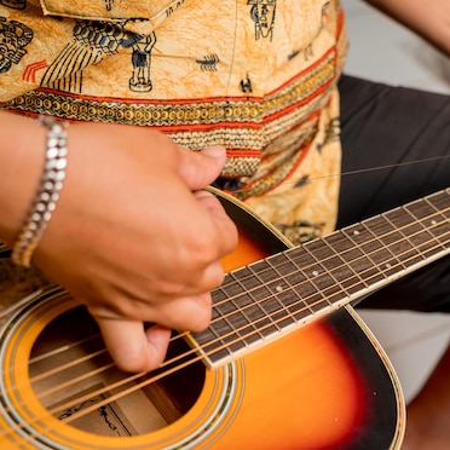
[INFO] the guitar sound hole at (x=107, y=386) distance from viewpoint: 61 cm
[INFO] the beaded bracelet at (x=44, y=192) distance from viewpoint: 53 cm
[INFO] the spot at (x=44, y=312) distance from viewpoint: 63 cm
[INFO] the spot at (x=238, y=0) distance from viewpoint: 67 cm
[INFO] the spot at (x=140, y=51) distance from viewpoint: 66 cm
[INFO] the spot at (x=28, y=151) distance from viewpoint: 53 cm
